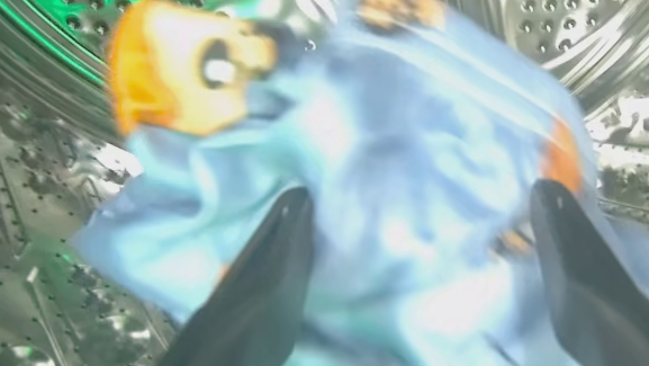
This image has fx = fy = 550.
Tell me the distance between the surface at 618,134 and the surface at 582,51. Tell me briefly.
Just about 6.8 cm.

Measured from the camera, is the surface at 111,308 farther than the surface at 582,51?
nope

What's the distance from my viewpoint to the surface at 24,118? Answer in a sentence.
I'd estimate 36.9 cm.

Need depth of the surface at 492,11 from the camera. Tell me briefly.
About 34.6 cm.

